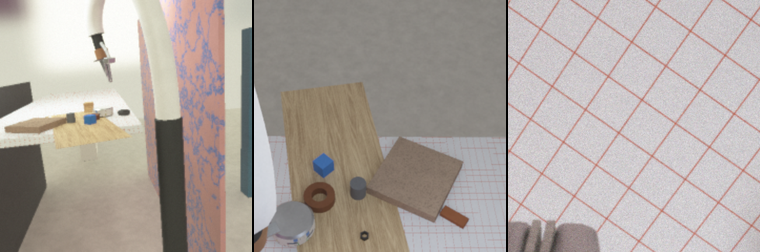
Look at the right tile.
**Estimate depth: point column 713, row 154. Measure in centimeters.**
About 21.3 cm.

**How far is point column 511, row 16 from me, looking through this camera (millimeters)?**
About 210 mm.

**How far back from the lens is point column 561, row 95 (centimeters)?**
About 21.3 cm.

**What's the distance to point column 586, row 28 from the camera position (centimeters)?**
About 20.8 cm.

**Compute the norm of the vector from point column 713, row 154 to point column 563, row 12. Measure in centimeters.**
About 7.7 cm.

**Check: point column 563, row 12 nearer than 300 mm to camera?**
Yes.

